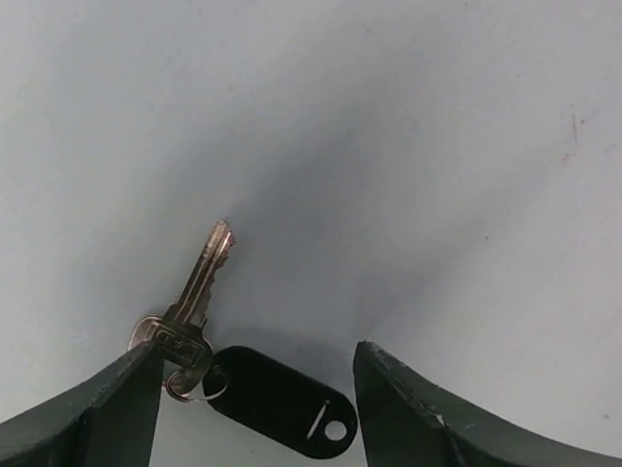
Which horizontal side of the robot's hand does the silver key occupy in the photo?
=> Left.
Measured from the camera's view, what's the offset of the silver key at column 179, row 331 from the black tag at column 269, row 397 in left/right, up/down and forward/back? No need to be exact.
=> 3 cm to the left, 2 cm up, 1 cm back.
